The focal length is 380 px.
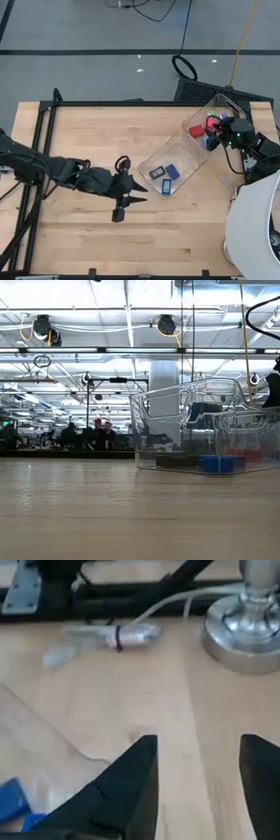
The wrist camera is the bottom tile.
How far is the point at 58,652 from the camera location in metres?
0.52

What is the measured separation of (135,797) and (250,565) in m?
0.41

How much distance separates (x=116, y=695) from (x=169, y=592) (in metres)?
0.18

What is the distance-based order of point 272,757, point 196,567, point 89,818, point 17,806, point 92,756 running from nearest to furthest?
1. point 89,818
2. point 272,757
3. point 17,806
4. point 92,756
5. point 196,567

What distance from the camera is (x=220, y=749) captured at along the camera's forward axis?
1.357 ft

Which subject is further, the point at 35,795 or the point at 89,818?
the point at 35,795

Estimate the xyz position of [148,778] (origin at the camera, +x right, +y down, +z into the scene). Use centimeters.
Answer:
(0.2, 1.6, 8.0)

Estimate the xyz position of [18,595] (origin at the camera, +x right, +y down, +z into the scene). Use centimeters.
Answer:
(-18.5, -15.9, 58.2)

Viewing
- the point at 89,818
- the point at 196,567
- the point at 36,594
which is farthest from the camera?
the point at 36,594

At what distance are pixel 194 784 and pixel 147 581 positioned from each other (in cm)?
35.5

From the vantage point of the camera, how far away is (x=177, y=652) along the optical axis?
20.54 inches

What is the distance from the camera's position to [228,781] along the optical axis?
0.39 metres

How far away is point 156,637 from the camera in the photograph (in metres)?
0.51

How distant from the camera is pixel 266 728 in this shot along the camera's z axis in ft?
1.41

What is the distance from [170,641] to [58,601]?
0.17m

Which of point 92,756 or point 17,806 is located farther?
point 92,756

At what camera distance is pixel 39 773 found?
0.40 meters

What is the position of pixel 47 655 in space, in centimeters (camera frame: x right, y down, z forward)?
(-12.4, -6.1, 51.9)

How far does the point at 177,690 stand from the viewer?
1.552ft

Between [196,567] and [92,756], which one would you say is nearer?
[92,756]

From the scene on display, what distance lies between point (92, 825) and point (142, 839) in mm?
21

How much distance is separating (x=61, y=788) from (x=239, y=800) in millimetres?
178

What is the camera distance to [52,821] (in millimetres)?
64
